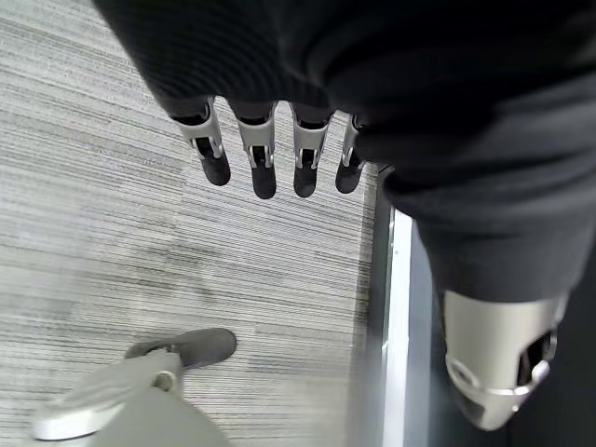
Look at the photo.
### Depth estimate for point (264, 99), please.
roughly 3.2 inches

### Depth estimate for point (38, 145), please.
roughly 19.0 inches

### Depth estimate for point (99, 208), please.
roughly 19.9 inches

